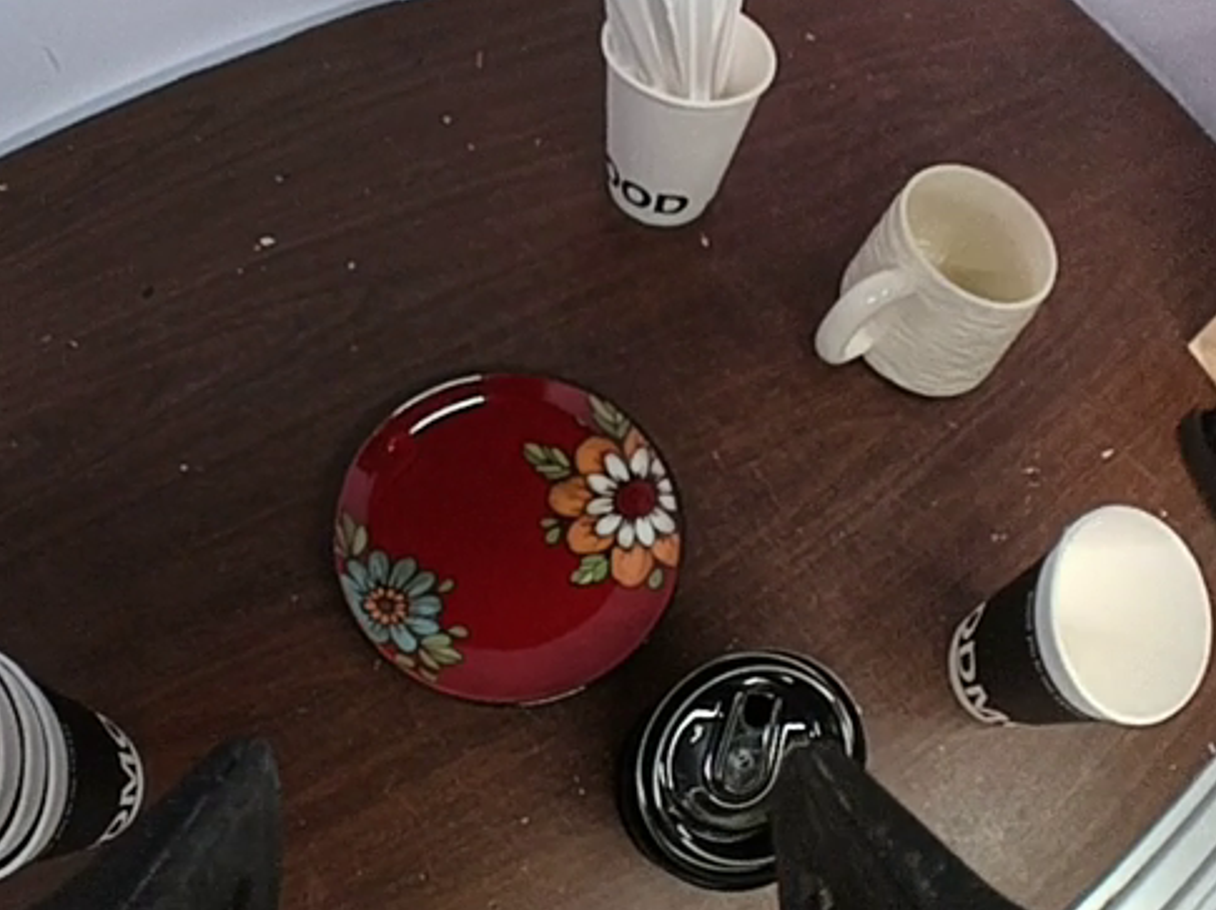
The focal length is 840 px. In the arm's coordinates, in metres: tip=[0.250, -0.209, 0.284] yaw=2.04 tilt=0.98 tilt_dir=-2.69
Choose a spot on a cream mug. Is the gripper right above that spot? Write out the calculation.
Cream mug: pixel (959, 304)
Going straight down, the gripper lands at: (509, 815)
Offset right in the image ≈ 0.209 m
Offset up in the image ≈ 0.208 m
Image right, in the arm's axes = (cos(yaw), sin(yaw)) = (cos(2.04), sin(2.04)) = (-0.452, 0.892)
Image up, in the arm's axes = (-sin(yaw), cos(yaw)) = (-0.892, -0.452)
Move = offset right × image right + offset up × image up = 0.209 × (-0.452, 0.892) + 0.208 × (-0.892, -0.452) = (-0.280, 0.092) m
Goal = tip + move = (0.250, -0.209) + (-0.280, 0.092) = (-0.030, -0.117) m
Distance to move = √((-0.280)² + 0.092²) = 0.295 m
Lined up (within 0.02 m)? 0.295 ≥ 0.02, so no
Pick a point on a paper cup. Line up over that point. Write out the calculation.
Paper cup: pixel (1096, 635)
Going straight down, the gripper lands at: (509, 815)
Offset right in the image ≈ 0.217 m
Offset up in the image ≈ 0.041 m
Image right, in the arm's axes = (cos(yaw), sin(yaw)) = (cos(2.04), sin(2.04)) = (-0.452, 0.892)
Image up, in the arm's axes = (-sin(yaw), cos(yaw)) = (-0.892, -0.452)
Move = offset right × image right + offset up × image up = 0.217 × (-0.452, 0.892) + 0.041 × (-0.892, -0.452) = (-0.135, 0.175) m
Goal = tip + move = (0.250, -0.209) + (-0.135, 0.175) = (0.115, -0.034) m
Distance to move = √((-0.135)² + 0.175²) = 0.221 m
Lined up before the move (within 0.02 m)? 0.221 ≥ 0.02, so no
